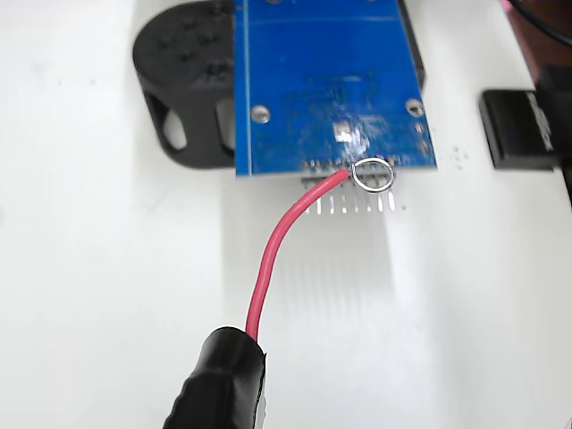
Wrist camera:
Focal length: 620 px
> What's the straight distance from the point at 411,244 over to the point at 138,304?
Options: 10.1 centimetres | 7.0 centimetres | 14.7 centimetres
14.7 centimetres
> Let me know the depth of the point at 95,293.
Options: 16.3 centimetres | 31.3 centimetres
31.3 centimetres
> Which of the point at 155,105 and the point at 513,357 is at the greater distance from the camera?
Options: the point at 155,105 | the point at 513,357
the point at 155,105
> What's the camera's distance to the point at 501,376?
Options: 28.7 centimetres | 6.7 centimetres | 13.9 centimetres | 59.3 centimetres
28.7 centimetres
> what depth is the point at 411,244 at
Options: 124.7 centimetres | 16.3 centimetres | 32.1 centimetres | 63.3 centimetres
32.1 centimetres
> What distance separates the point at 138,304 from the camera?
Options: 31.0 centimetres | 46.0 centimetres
31.0 centimetres
